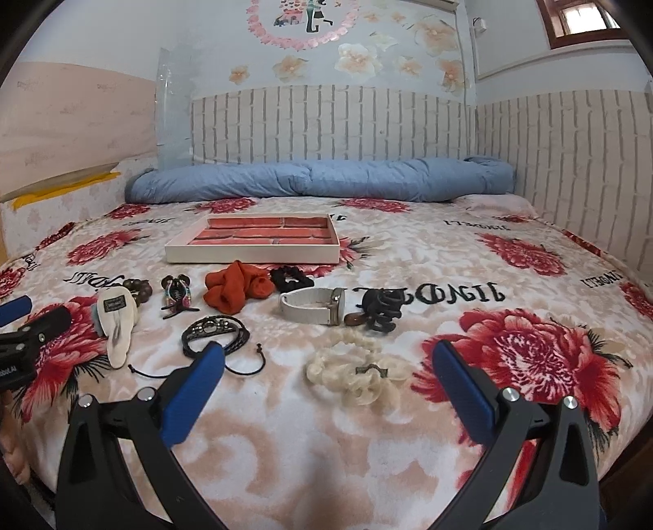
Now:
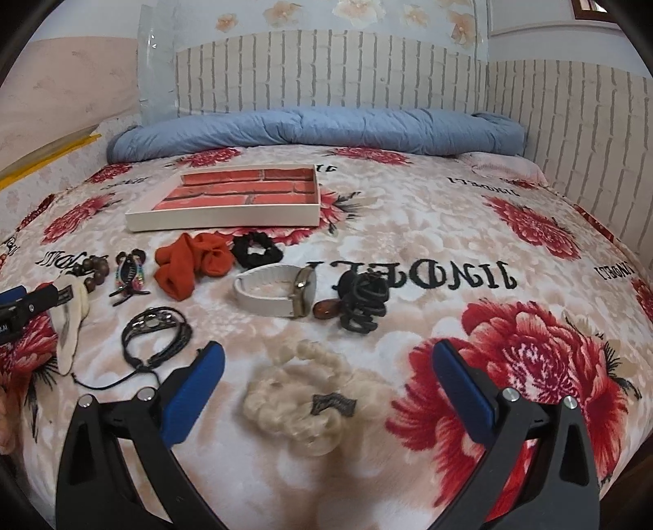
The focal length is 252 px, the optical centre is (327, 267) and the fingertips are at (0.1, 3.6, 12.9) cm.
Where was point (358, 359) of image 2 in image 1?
[384, 347]
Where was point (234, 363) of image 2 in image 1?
[288, 353]
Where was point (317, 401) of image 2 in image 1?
[358, 371]
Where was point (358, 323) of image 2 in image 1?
[381, 324]
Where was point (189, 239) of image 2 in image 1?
[240, 265]
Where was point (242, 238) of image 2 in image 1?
[278, 270]
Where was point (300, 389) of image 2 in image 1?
[345, 364]
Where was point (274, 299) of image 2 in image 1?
[317, 309]
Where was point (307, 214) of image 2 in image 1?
[329, 252]
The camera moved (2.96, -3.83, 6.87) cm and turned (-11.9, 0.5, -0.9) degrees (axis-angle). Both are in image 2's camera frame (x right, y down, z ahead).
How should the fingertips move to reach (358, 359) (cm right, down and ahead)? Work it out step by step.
Same point in image 1: (384, 347)
Lens distortion: small
With the camera's turn undone = (384, 347) rotated by (11.9, -0.5, 0.9) degrees = (379, 293)
Shift in y = 293 - 359 = -66 px
Pixels from centre = 293 - 267 = 26 px
Depth = (focal length * move down - pixels from centre * move ahead) / shift = (252 * (-3.83) - 26 * 6.87) / (-66) = (-965.16 - 178.62) / (-66) = -1143.78 / (-66) = 17.3 cm
Right of the camera ~ 2.2 cm
Down from the camera ~ 6.7 cm
From the fingertips = (right, down, depth) - fingertips = (2.2, 6.7, 17.3) - (0.1, 3.6, 12.9) = (2.1, 3.1, 4.4) cm
Is that point where the fingertips would close? no
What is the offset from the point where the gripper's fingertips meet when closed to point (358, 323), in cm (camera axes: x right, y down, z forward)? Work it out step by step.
Same point in image 1: (381, 324)
Lens distortion: small
With the camera's turn undone = (381, 324) rotated by (11.9, -0.5, 0.9) degrees = (377, 271)
Shift in y = 271 - 323 = -52 px
Pixels from centre = 271 - 267 = 4 px
Depth = (focal length * move down - pixels from centre * move ahead) / shift = (252 * (-3.83) - 4 * 6.87) / (-52) = (-965.16 - 27.48) / (-52) = -992.64 / (-52) = 19.1 cm
Right of the camera ~ 2.4 cm
Down from the camera ~ 4.4 cm
From the fingertips = (right, down, depth) - fingertips = (2.4, 4.4, 19.1) - (0.1, 3.6, 12.9) = (2.3, 0.8, 6.2) cm
Is that point where the fingertips would close? no
